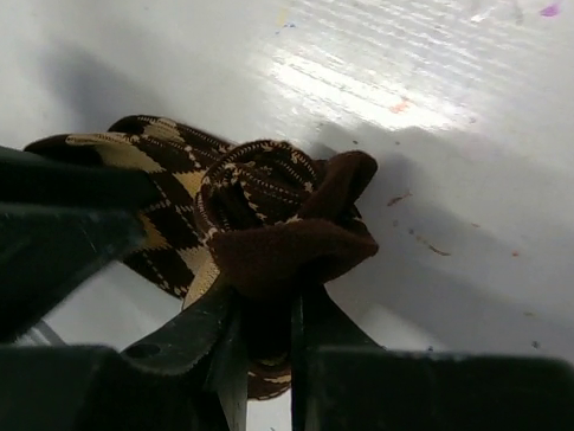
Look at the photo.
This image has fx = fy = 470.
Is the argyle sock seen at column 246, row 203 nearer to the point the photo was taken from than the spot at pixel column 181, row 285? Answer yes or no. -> Yes.
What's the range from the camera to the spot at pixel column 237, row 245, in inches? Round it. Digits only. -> 4
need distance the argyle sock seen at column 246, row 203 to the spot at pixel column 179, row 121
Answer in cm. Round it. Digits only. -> 8
